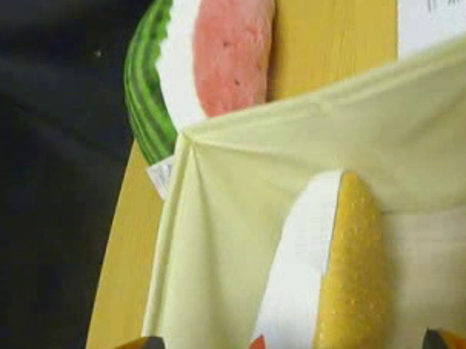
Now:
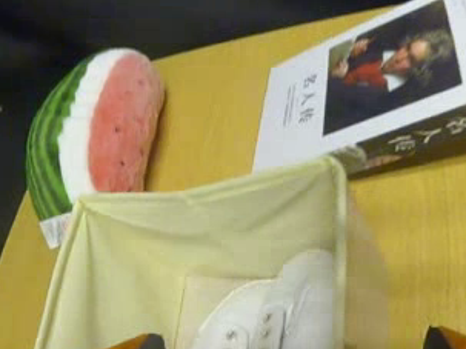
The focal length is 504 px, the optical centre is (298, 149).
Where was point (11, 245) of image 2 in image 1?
[124, 198]
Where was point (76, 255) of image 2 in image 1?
[185, 202]
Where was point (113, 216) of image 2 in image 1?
[226, 145]
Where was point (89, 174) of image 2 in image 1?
[199, 100]
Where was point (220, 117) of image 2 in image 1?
[346, 13]
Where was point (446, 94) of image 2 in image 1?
out of view
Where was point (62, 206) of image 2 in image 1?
[169, 143]
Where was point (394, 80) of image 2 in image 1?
out of view
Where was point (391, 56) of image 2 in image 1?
out of view
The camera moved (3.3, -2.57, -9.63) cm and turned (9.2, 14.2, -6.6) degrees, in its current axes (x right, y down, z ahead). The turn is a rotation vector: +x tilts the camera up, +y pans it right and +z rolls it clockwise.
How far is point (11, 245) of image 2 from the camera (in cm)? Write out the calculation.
In image 1: (124, 198)
Lens distortion: too large to triangulate
Depth ~ 63.0 cm
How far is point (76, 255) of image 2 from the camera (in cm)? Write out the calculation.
In image 1: (185, 202)
Lens distortion: too large to triangulate
Depth ~ 32.6 cm
